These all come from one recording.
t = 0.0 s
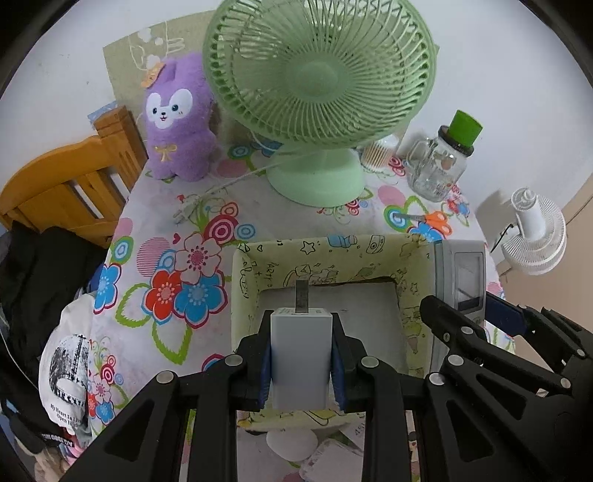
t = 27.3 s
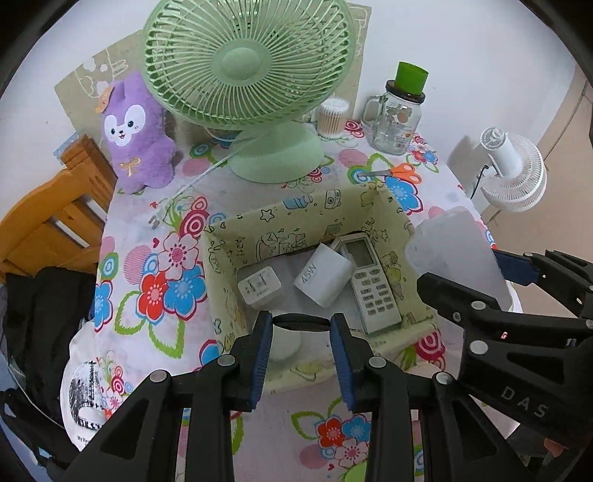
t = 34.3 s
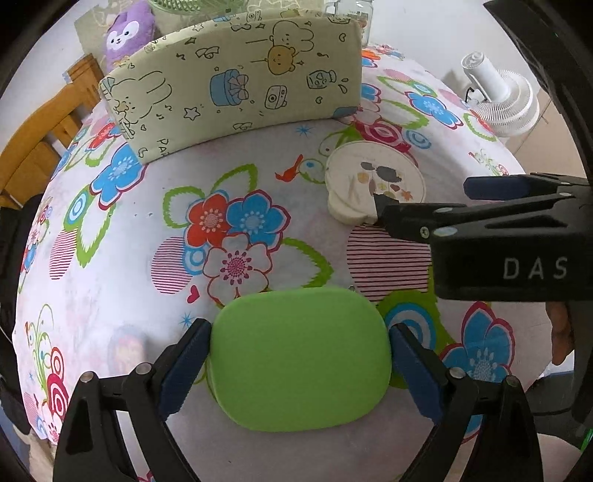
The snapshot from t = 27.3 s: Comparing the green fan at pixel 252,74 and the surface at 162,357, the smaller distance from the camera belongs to the green fan at pixel 252,74.
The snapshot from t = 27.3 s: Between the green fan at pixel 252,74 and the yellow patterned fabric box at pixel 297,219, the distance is 15.0 centimeters.
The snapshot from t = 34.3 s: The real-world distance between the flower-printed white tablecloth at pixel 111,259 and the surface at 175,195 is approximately 7.1 centimeters.
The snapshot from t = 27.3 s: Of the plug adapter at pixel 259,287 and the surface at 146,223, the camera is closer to the plug adapter at pixel 259,287.
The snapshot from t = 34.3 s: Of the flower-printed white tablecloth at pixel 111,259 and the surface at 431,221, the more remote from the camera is the flower-printed white tablecloth at pixel 111,259.
